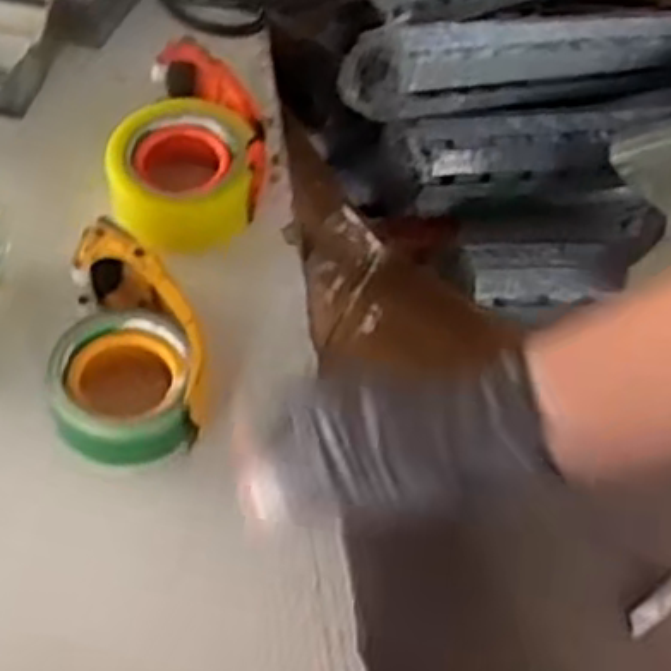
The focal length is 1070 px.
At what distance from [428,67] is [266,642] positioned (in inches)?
26.40

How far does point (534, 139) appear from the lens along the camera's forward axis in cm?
119.5

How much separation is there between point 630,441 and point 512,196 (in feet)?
2.51

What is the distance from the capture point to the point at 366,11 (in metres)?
1.37

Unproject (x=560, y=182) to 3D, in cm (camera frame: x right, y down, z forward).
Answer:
(25.2, -17.6, 124.2)

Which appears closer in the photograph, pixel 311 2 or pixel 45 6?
pixel 45 6

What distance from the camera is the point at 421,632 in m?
1.58

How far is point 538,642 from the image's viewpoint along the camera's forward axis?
1.59 m

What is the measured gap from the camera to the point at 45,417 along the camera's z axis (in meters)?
0.66

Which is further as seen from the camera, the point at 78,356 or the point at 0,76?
the point at 0,76

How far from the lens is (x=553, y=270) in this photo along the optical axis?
3.724 ft

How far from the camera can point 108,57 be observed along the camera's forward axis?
896mm

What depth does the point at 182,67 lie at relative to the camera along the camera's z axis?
79.2cm

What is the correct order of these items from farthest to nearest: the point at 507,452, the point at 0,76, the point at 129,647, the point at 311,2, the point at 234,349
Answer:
the point at 311,2, the point at 0,76, the point at 234,349, the point at 129,647, the point at 507,452

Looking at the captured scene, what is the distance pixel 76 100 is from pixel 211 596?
446 millimetres

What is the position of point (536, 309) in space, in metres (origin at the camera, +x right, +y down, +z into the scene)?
(0.200, -0.031, 1.132)

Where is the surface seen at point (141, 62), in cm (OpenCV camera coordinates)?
(-16.8, -23.8, 90.1)

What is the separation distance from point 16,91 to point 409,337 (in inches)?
19.82

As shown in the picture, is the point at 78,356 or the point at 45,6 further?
the point at 45,6

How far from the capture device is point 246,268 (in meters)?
0.77

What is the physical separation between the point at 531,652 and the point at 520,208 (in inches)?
26.05

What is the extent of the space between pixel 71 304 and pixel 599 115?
761 millimetres

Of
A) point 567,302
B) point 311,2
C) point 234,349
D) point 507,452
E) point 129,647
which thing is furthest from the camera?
point 311,2
